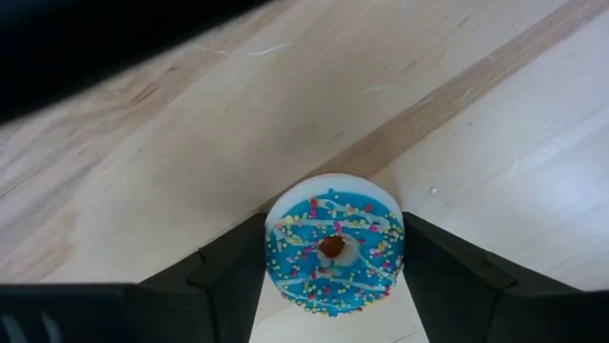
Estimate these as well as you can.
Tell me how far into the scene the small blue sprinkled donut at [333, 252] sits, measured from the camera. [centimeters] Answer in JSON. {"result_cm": 10.1}
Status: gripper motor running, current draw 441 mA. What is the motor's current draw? The motor's current draw is 441 mA.
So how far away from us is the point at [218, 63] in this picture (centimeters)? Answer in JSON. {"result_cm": 8.8}
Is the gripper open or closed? Closed around an object
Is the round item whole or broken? Whole
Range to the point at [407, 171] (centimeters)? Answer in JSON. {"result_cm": 10.4}
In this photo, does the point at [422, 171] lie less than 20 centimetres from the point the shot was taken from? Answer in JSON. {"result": true}
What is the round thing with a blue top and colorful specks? It looks like a toy donut with blue icing and sprinkles.
